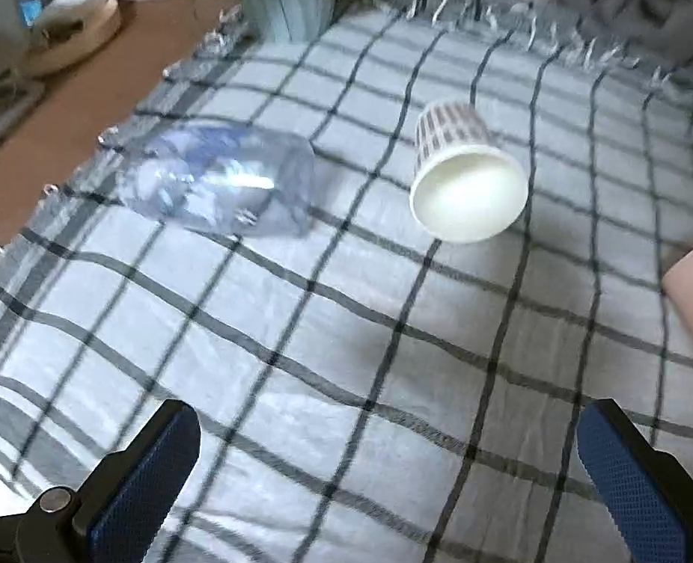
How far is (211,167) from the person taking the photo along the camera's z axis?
251 mm

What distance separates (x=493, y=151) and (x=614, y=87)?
301 millimetres

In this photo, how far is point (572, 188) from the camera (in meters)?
0.328

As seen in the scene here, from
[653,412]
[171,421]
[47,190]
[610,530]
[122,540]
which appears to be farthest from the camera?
[47,190]

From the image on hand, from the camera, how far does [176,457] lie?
96mm

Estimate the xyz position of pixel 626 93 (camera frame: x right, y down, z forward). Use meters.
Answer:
(0.305, -0.210, 0.408)

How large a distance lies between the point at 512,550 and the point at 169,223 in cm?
28.0

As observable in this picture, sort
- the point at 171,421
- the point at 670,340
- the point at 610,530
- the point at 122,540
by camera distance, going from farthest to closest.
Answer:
the point at 670,340 > the point at 610,530 > the point at 171,421 > the point at 122,540

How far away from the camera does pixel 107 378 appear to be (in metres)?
0.247

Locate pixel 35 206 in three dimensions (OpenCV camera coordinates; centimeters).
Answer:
(-27.3, -6.3, 33.0)

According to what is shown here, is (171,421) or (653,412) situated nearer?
(171,421)

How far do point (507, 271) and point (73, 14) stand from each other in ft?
2.002

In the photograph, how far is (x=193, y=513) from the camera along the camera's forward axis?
0.207 m

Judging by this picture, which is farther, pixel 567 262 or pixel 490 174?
pixel 567 262

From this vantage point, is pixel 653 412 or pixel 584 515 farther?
pixel 653 412

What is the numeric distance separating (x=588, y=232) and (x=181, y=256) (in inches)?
11.38

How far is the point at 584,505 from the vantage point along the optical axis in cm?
20.2

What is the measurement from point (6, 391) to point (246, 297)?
183 millimetres

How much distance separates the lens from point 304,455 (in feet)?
0.739

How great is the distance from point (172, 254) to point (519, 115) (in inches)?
12.42

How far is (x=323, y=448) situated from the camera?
0.227 meters

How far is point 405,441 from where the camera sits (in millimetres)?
229

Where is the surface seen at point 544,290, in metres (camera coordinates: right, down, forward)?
(0.127, 0.006, 0.277)
